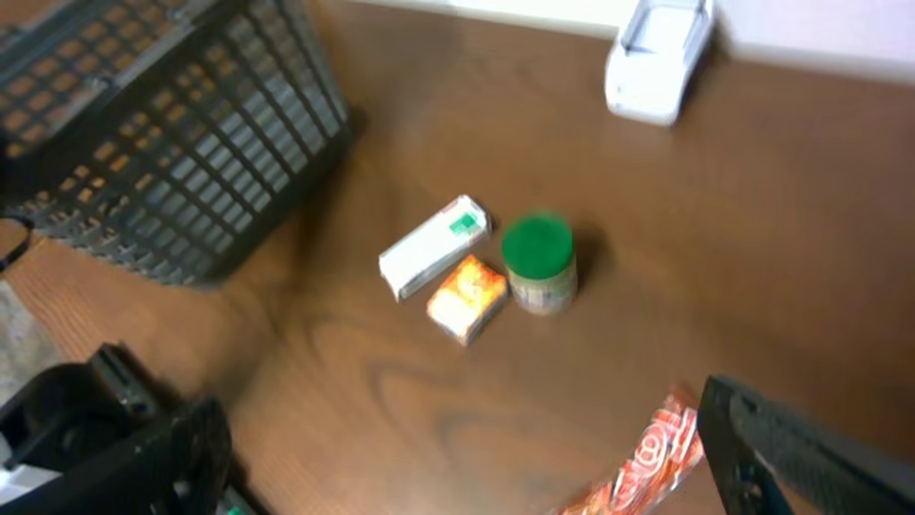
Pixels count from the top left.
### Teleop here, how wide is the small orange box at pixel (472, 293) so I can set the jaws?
Approximately 7.6 centimetres

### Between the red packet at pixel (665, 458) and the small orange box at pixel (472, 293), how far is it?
Approximately 22.1 centimetres

